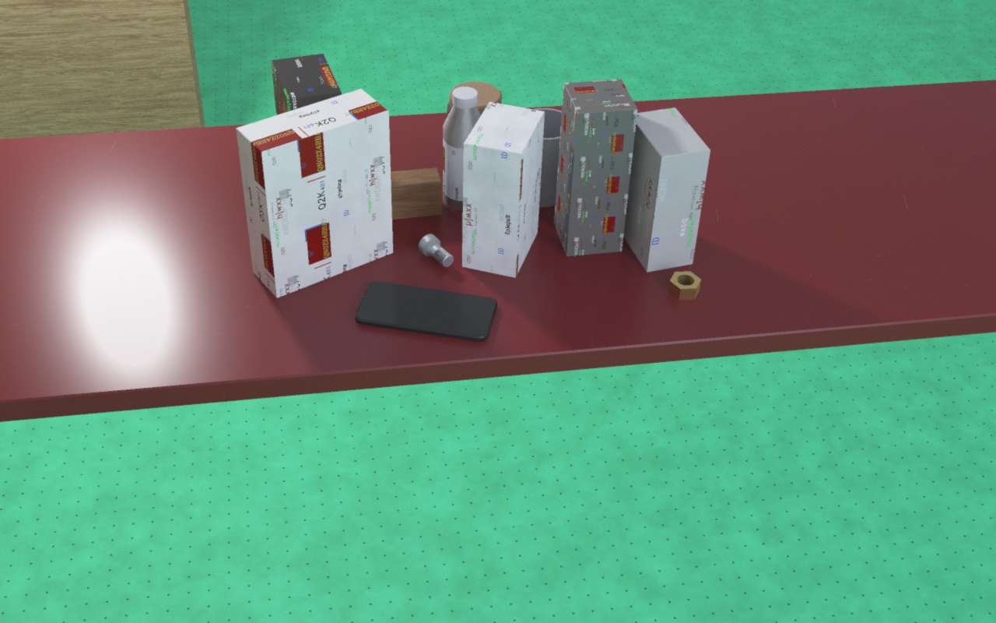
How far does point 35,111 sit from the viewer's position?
285.3 centimetres

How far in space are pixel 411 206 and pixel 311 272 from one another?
6.84 inches

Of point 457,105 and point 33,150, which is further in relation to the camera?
point 33,150

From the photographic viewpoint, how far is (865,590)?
220.5 centimetres

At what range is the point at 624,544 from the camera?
7.446 feet

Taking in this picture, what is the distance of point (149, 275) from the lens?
1.47 m

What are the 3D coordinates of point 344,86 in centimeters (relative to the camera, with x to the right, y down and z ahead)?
(-42.5, -62.3, 350.6)

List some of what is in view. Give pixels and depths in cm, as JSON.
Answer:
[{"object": "nut", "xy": [684, 286], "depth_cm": 145.9}]

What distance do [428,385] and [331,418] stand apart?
0.692 ft

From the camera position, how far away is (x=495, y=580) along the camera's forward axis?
219.9 centimetres

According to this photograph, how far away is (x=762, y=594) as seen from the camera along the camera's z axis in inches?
86.31

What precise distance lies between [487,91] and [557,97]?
1.92 meters

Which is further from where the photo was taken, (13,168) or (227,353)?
(13,168)

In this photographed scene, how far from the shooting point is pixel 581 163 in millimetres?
1443

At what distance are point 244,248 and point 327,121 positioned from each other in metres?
0.23

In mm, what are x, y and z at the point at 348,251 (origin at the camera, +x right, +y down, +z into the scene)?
(-173, -70, 1475)

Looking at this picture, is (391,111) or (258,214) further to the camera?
(391,111)

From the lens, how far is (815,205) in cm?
162.5
